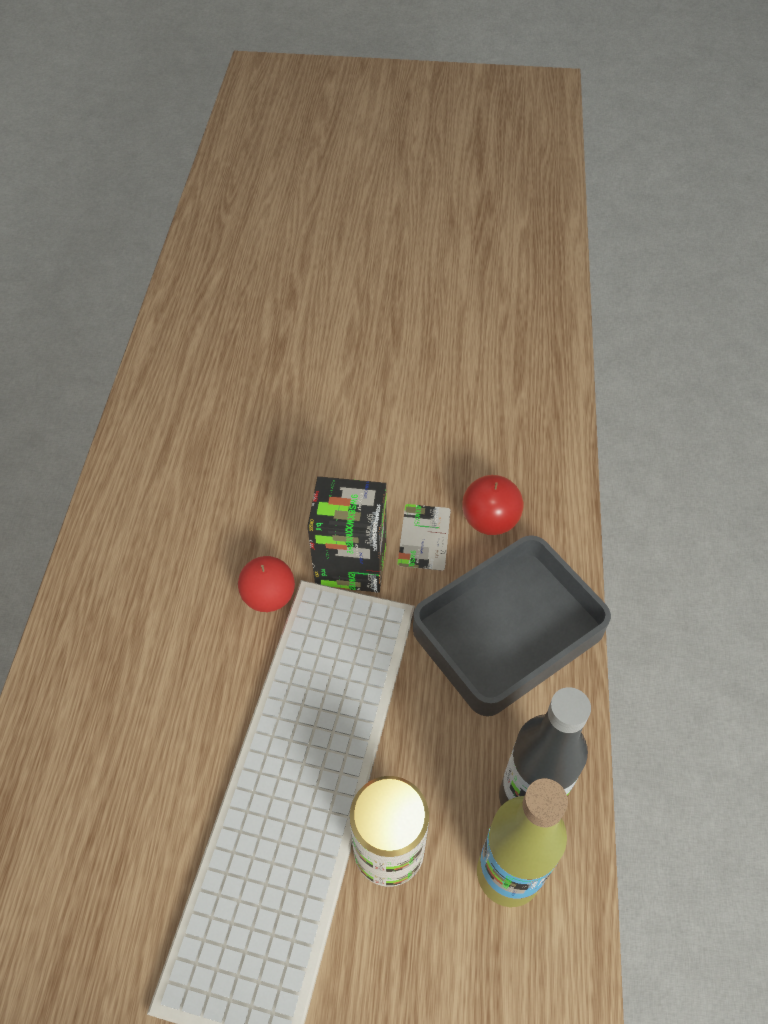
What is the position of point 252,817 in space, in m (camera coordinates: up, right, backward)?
(-0.287, -0.124, -0.835)

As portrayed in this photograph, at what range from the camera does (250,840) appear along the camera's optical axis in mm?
824

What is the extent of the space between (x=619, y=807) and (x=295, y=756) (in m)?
0.954

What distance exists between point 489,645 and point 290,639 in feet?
0.696

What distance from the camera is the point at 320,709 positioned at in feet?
2.947

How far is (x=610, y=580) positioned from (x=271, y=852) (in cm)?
122.3

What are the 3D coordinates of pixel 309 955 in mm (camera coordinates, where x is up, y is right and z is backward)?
(-384, -65, -770)

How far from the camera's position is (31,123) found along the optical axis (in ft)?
9.233

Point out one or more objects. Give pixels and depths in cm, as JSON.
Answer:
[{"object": "keyboard", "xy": [287, 817], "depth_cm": 83.8}, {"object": "tray", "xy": [509, 624], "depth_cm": 96.4}]

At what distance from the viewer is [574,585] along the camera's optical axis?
0.968 metres

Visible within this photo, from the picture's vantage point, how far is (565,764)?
2.356ft

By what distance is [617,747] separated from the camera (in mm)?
1676

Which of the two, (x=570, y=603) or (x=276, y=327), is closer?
(x=570, y=603)

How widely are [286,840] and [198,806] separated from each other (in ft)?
0.319

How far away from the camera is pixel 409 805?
0.738 m

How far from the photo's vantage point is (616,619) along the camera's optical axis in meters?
1.828

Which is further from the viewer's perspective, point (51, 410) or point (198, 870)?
point (51, 410)

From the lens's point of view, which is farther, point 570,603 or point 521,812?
point 570,603
